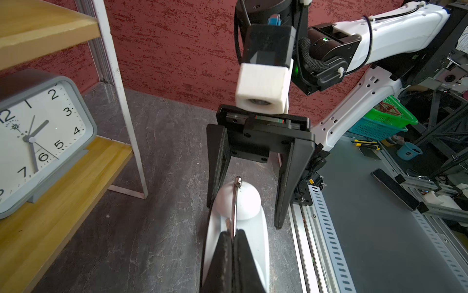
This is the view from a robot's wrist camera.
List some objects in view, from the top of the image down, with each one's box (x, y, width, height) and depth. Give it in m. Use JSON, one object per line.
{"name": "black smartphone", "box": [371, 168, 49, 43], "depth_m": 0.571}
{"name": "white ball", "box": [213, 181, 48, 39], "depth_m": 0.118}

